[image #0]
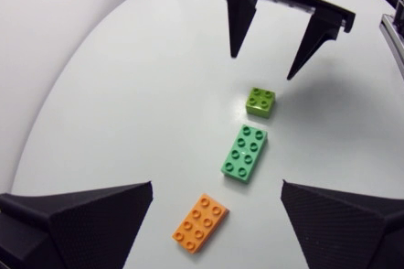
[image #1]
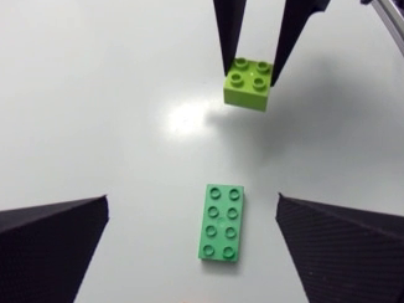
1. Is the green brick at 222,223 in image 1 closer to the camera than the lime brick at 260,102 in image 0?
Yes.
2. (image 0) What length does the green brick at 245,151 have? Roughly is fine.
6 centimetres.
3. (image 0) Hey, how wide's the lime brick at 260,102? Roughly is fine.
4 centimetres.
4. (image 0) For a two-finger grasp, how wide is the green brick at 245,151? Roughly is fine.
3 centimetres.
